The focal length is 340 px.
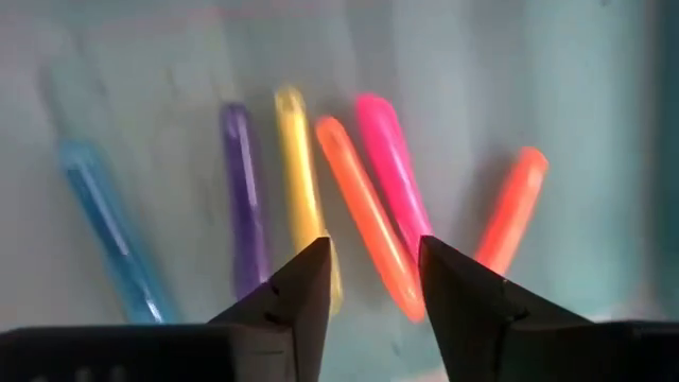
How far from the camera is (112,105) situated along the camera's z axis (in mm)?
114

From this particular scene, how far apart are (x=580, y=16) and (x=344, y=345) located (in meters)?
0.168

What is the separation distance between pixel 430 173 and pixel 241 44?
0.085 meters

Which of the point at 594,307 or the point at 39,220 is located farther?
the point at 594,307

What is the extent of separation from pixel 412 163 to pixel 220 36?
0.274ft

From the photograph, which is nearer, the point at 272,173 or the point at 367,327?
the point at 272,173

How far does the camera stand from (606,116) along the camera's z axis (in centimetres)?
15.0

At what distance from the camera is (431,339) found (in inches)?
6.16

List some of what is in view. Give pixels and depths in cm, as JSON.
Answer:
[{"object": "markers", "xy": [366, 216], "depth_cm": 12.8}]

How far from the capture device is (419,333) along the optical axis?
0.155m

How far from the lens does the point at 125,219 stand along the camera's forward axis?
4.77 inches

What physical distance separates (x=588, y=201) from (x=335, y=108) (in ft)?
0.406

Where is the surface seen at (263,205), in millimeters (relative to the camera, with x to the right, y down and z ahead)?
(-31, 6, 129)

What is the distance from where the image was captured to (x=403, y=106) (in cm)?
13.3

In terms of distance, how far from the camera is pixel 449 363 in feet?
0.274

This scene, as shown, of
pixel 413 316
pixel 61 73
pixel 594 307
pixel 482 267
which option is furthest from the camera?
pixel 594 307

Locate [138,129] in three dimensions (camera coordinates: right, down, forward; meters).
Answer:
(-0.071, -0.021, 0.117)

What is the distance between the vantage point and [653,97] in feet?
0.498
